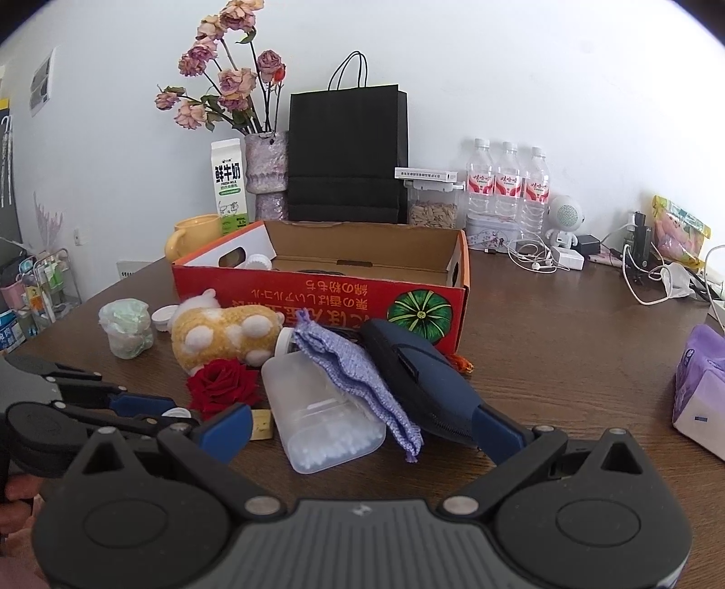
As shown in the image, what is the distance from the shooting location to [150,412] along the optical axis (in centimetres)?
20.5

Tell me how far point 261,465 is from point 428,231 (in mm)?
393

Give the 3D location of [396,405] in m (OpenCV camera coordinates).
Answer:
(0.016, 0.039, 0.166)

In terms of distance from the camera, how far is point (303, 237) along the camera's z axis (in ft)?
1.74

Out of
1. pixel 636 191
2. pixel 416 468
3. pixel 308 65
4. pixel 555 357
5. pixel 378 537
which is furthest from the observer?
pixel 308 65

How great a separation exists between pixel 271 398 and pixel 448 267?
36.1 cm

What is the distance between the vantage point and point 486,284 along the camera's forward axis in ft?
1.55

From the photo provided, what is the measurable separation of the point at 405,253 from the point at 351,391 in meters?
0.37

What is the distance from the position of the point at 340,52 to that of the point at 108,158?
1027mm

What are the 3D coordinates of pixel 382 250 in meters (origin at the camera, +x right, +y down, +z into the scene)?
(0.029, -0.119, 0.508)

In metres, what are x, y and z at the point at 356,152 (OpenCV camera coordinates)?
(-0.015, -0.357, 0.624)

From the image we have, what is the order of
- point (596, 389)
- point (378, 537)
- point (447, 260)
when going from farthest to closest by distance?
1. point (447, 260)
2. point (596, 389)
3. point (378, 537)

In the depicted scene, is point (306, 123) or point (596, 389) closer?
point (596, 389)

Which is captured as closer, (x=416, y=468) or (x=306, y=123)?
(x=416, y=468)

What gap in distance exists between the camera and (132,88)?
76.5cm

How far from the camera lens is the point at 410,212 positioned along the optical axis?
25.57 inches

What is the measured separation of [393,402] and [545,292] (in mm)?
396

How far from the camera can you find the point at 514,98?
555 mm

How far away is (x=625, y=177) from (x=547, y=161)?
208mm

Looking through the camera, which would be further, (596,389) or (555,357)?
(555,357)

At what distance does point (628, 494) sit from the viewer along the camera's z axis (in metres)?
0.05

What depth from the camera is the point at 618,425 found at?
0.22m

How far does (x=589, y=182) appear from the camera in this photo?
58.8 cm
